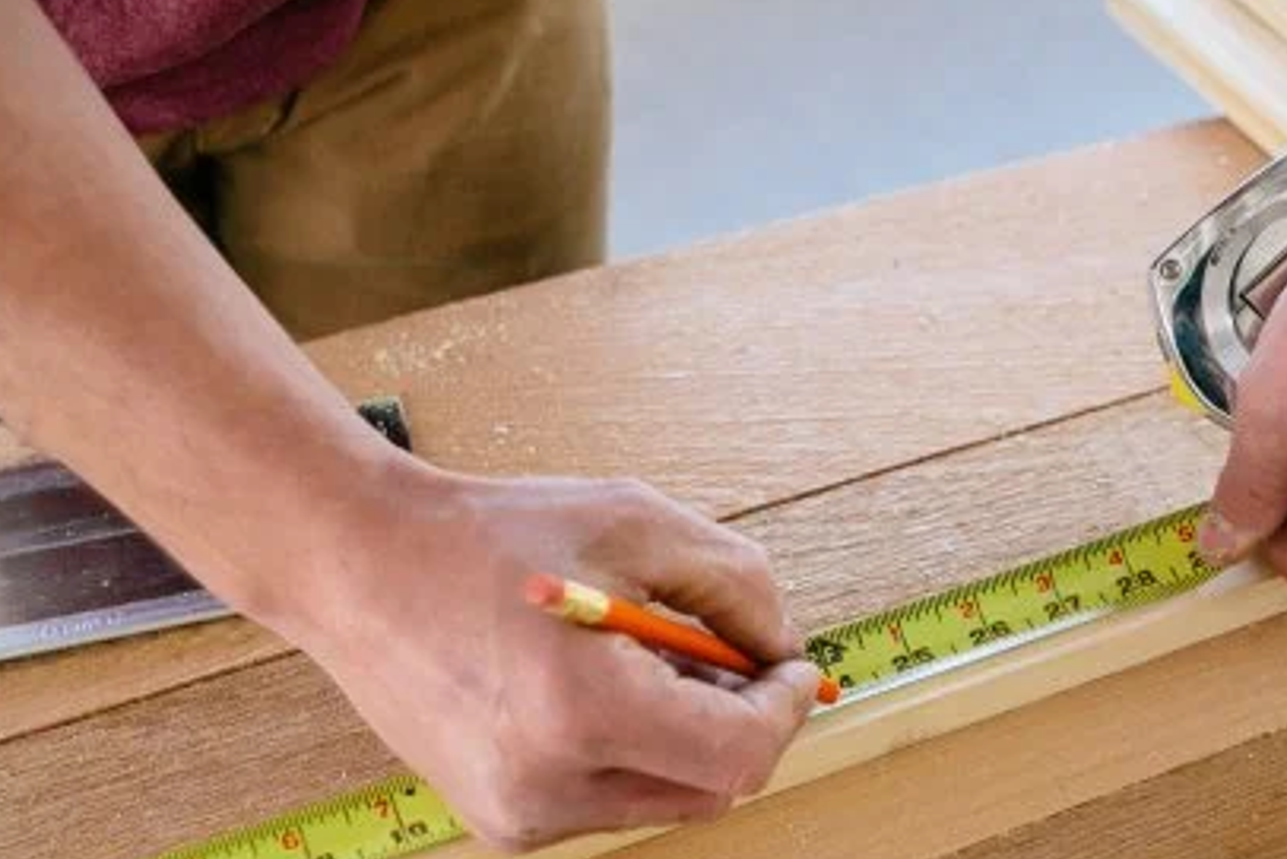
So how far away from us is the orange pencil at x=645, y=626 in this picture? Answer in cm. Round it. 58
